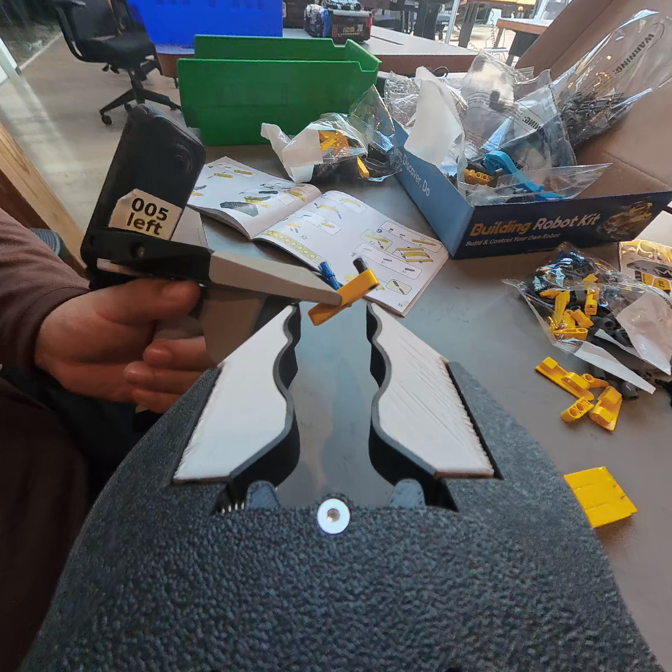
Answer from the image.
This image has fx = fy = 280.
- estimated 3D distance, point (127,537) to point (85,85): 201 inches
- closer: point (20,114) or point (395,103): Point (395,103)
- point (127,537) camera range: 2 inches
- lens-to-point (654,479) distance: 7 inches
